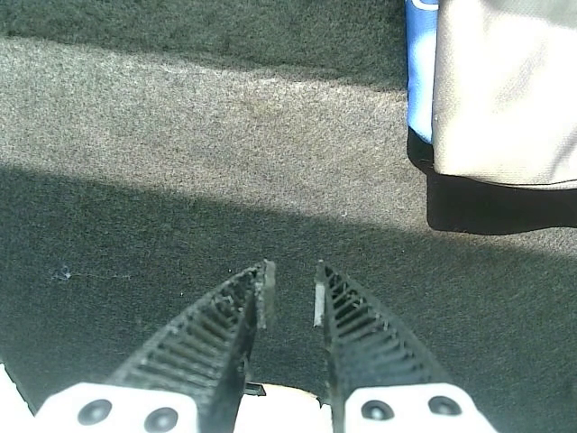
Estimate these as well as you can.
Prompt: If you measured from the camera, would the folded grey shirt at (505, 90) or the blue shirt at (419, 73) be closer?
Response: folded grey shirt

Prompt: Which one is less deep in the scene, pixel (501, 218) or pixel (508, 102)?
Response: pixel (508, 102)

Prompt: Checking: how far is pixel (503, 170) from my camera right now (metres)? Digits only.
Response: 0.189

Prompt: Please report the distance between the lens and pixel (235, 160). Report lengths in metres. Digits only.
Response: 0.261

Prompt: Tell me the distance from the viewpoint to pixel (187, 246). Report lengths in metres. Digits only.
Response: 0.272

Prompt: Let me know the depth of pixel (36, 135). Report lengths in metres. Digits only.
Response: 0.263

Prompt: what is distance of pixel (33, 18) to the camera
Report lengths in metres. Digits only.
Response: 0.250

